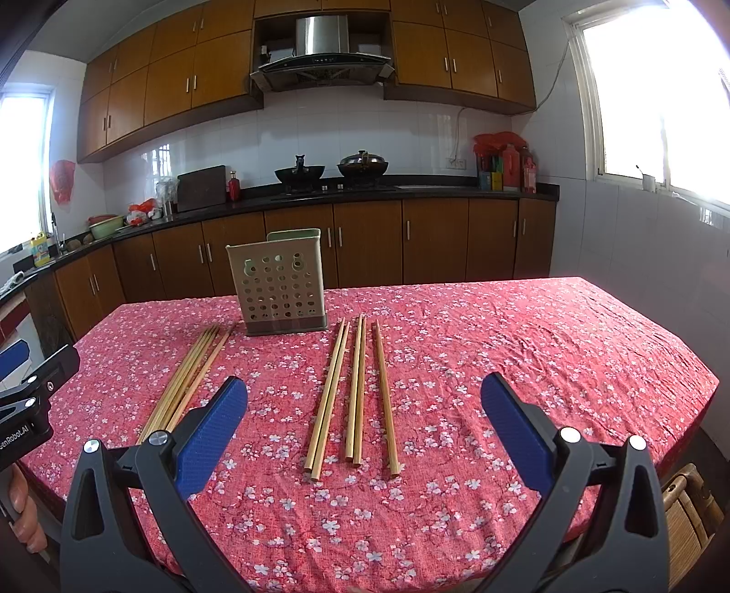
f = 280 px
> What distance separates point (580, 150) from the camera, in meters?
1.209 meters.
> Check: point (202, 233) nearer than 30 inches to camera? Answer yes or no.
No.
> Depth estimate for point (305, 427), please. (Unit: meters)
0.242 meters.
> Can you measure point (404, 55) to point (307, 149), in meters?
0.940 meters.
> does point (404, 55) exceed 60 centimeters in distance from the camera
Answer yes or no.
Yes.
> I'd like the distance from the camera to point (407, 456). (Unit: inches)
8.2 inches.
